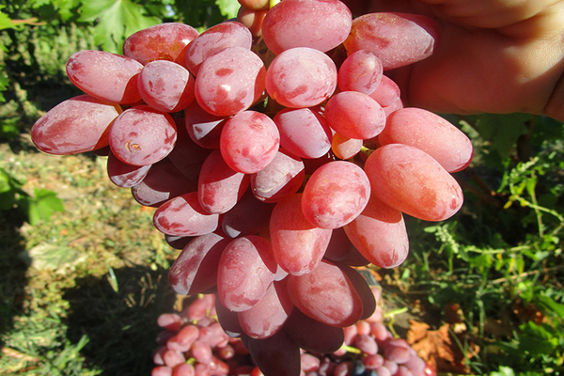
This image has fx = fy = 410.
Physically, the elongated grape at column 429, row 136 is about 3.0 cm in length.
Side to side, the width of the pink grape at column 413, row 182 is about 1.9 cm.
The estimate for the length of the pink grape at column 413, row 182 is 3.2 cm.
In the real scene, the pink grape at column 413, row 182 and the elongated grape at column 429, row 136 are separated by 2.0 cm, point to point.
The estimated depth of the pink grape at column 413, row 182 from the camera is 12.6 cm.
